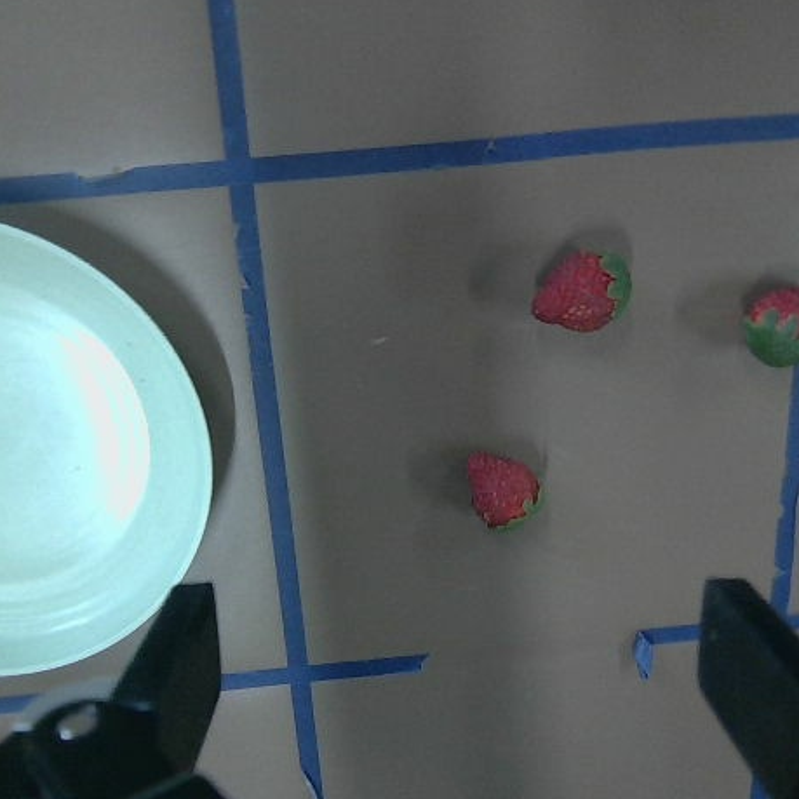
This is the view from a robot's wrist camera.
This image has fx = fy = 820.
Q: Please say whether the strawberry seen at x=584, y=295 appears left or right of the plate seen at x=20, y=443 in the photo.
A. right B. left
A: A
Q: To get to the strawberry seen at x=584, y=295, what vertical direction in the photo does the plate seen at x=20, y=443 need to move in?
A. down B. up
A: B
